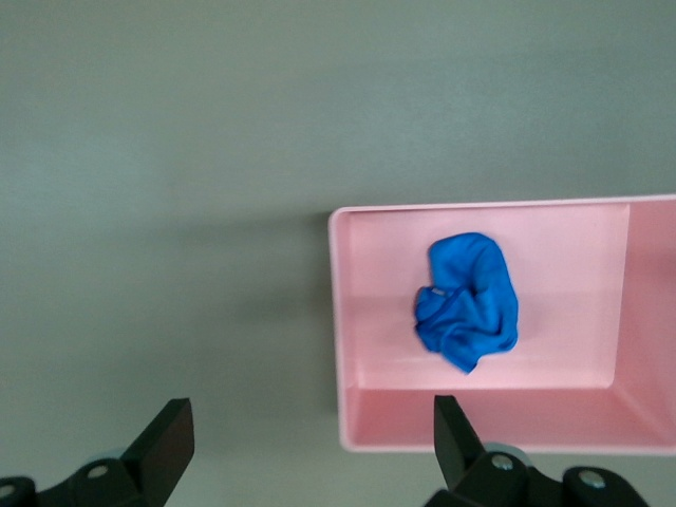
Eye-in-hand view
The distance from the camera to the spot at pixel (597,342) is 45.8 cm.
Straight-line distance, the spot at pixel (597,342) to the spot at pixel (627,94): 26.5 cm.
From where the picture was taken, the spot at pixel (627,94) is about 40.5 cm away.
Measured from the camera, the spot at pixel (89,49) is 43.9 cm away.
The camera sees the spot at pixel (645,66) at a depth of 39.8 cm.
